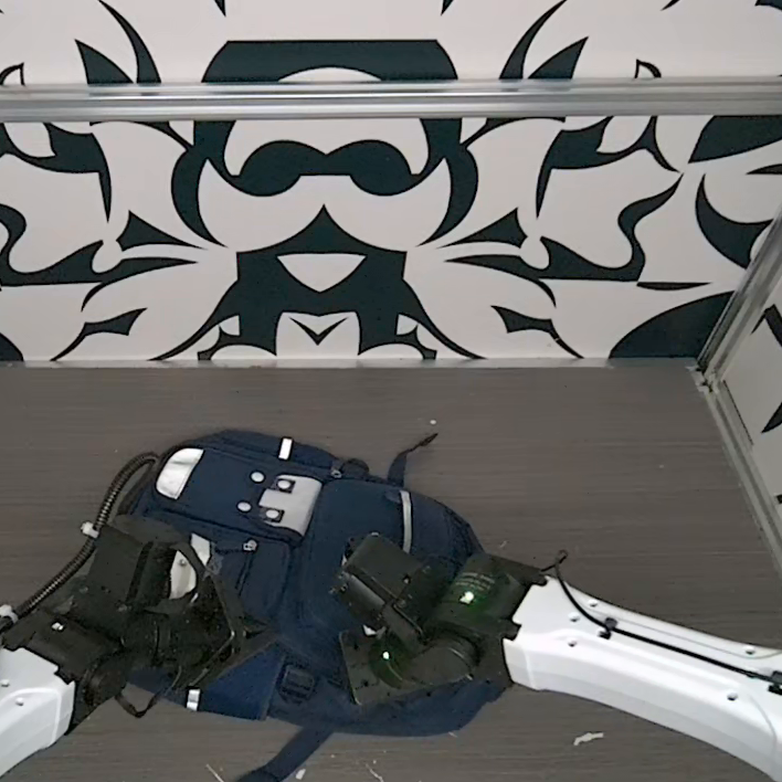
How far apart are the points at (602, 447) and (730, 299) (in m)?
0.305
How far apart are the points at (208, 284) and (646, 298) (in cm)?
63.0
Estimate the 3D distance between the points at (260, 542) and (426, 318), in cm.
49.7
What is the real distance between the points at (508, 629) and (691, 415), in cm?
82.9
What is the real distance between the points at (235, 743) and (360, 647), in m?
0.233
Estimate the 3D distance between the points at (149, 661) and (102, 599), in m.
0.080
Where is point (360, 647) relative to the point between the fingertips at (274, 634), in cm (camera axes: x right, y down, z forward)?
7.7, -0.7, -8.5
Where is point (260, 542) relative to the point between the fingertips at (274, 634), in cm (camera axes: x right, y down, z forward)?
-1.7, -8.0, 9.4
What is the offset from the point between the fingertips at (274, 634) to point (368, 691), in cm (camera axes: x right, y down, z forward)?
8.2, 2.8, -9.9
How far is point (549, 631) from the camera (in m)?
0.542
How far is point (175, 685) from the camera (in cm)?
76.8
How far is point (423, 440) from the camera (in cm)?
113.6
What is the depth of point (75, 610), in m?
0.664
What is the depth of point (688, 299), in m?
1.202
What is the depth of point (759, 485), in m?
1.171
